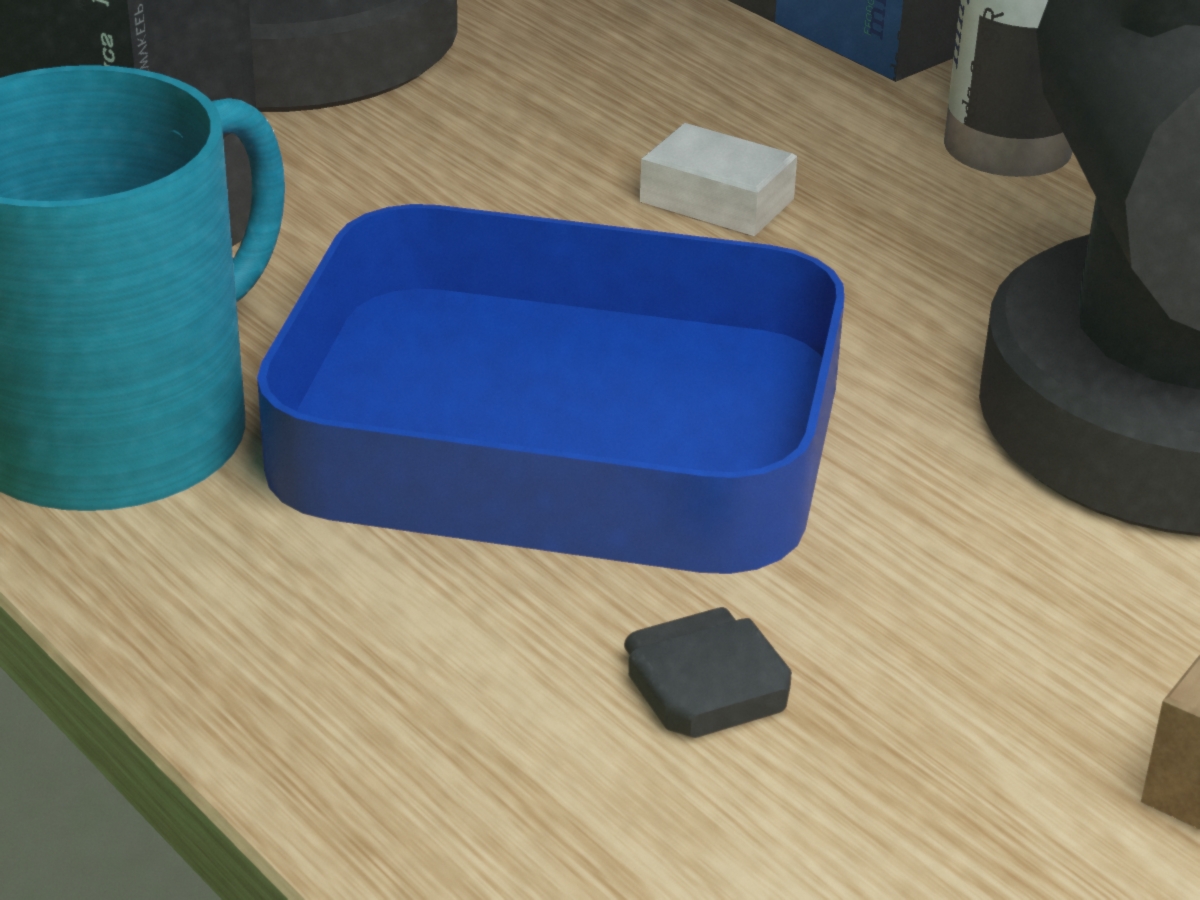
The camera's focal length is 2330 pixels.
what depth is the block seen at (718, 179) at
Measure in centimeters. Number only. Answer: 78.0
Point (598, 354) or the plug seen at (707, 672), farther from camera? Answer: point (598, 354)
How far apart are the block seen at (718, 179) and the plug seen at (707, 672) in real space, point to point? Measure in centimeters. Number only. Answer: 24.2
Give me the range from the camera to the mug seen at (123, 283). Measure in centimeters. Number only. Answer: 61.6
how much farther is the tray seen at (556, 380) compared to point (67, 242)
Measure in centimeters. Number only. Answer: 10.3
